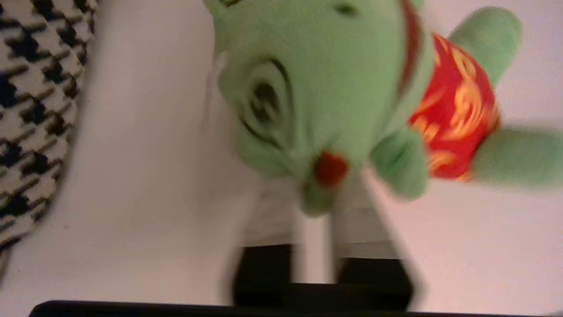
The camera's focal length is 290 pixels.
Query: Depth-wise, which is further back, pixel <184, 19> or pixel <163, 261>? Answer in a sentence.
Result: Of pixel <184, 19> and pixel <163, 261>, the one sitting further away is pixel <184, 19>.
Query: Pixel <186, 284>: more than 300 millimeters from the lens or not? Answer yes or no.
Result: No
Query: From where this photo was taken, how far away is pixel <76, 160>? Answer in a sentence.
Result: The distance between the lens and pixel <76, 160> is 164 millimeters.
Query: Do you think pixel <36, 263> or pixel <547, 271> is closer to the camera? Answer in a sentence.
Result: Of the two, pixel <36, 263> and pixel <547, 271>, the one nearest the camera is pixel <36, 263>.
